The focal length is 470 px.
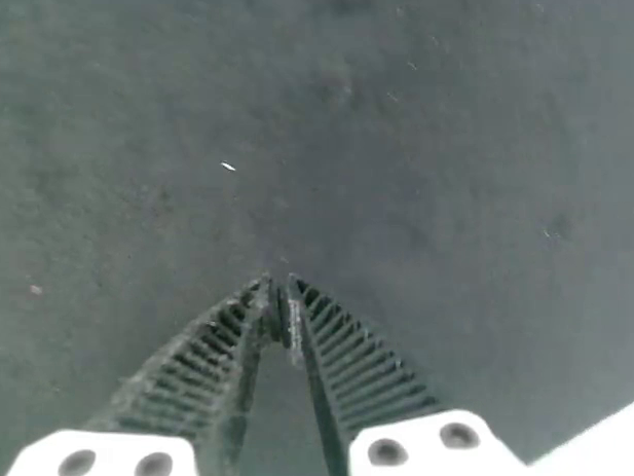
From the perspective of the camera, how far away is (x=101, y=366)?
167mm

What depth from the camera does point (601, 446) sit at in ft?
0.832

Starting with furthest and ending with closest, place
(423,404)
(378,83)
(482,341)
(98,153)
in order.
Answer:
(482,341) → (378,83) → (98,153) → (423,404)

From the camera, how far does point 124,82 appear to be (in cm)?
15.9

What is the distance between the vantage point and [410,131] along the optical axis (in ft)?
0.643

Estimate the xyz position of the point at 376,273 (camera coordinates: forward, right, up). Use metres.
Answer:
(0.199, 0.025, -0.015)

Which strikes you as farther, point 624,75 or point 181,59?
point 624,75

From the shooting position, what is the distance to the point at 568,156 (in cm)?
22.5

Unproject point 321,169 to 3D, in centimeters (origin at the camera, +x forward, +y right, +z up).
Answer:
(18.5, 0.2, 2.7)

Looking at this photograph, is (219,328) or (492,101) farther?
(492,101)

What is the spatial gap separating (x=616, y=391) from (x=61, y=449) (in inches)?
10.83

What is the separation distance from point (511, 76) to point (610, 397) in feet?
0.586

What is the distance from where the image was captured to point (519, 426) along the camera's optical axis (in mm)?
234

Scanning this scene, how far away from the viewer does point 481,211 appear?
21.2 cm

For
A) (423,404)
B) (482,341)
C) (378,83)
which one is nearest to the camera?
(423,404)

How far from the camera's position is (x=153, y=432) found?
79mm

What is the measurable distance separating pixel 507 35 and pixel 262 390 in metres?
0.184

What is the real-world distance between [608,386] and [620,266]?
65 millimetres

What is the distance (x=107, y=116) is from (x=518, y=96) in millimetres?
173

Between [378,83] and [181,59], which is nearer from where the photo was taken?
[181,59]

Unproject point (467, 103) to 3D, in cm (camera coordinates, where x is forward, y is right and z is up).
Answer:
(20.3, 6.5, 5.9)

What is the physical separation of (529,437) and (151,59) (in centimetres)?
24.2

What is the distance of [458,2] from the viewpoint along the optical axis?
0.644ft
